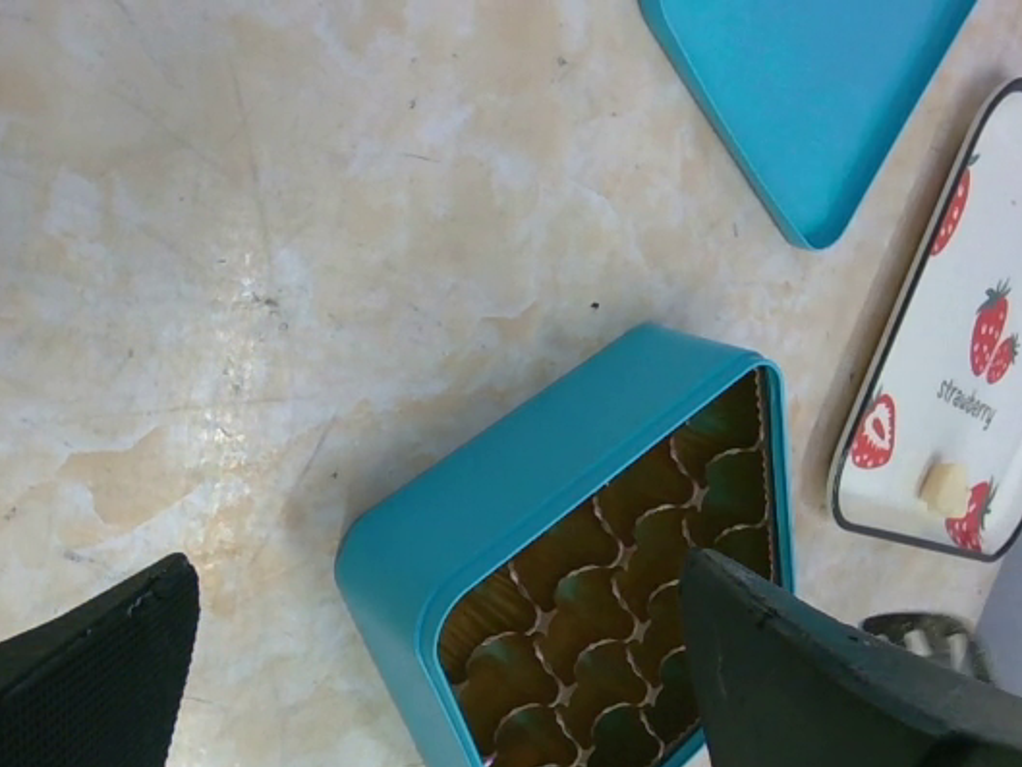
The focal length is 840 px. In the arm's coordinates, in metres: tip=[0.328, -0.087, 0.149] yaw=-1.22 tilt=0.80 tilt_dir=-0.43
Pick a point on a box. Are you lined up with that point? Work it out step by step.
Box: pixel (576, 493)
Going straight down, the gripper lands at: (179, 407)
Error right in the picture ≈ 0.111 m
Error up in the picture ≈ -0.034 m
Picture right, in the arm's axes = (cos(yaw), sin(yaw)) = (cos(-1.22), sin(-1.22)) = (0.344, -0.939)
Picture up, in the arm's axes = (-sin(yaw), cos(yaw)) = (0.939, 0.344)
Move = error right × picture right + error up × picture up = 0.111 × (0.344, -0.939) + (-0.034) × (0.939, 0.344) = (0.006, -0.116) m
New position = tip + move = (0.328, -0.087) + (0.006, -0.116) = (0.334, -0.203) m
Length of the move = √(0.006² + (-0.116)²) = 0.116 m
Lined up (within 0.02 m)? 0.116 ≥ 0.02, so no
